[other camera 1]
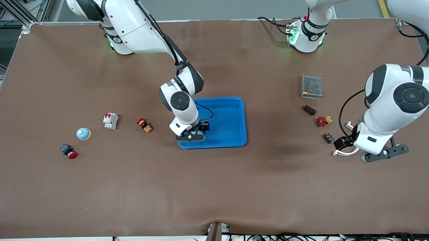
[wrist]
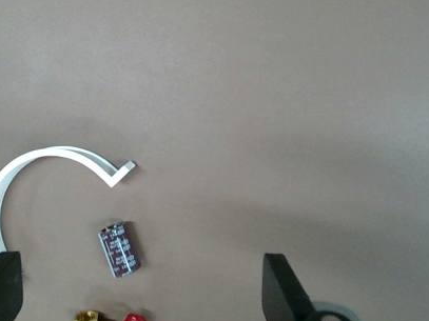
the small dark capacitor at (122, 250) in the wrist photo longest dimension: 4.9 centimetres
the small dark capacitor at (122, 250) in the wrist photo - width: 2.6 centimetres
